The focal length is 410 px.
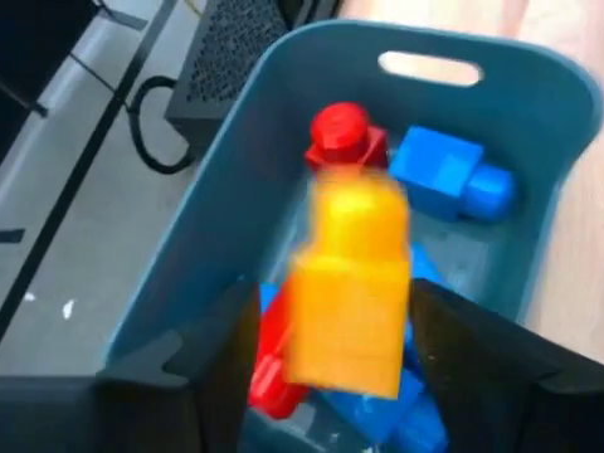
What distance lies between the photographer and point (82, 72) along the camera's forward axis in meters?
1.685

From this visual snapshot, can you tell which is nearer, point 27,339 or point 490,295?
point 490,295

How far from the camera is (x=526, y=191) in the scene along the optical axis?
0.195 metres

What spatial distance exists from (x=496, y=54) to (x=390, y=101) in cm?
5.7

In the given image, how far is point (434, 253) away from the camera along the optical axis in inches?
8.39

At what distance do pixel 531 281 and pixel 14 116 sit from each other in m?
1.942

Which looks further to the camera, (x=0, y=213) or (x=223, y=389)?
(x=0, y=213)

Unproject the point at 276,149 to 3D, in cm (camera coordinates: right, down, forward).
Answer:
(-1.4, -4.1, 21.6)

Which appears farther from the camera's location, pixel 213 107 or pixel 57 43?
pixel 57 43

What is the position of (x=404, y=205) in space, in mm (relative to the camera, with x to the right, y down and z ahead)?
(27, -5, 106)

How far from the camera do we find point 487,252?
0.676ft

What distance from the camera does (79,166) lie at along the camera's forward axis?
4.742 feet

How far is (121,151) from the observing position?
1.439 meters

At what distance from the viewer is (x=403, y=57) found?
27.1 cm

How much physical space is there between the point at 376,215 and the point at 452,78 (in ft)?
0.639

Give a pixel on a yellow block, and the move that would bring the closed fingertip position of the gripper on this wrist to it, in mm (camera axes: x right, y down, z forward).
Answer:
[350, 297], offset (2, -3, -9)

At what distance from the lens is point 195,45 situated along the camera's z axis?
707 millimetres

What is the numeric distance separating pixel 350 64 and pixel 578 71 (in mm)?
96
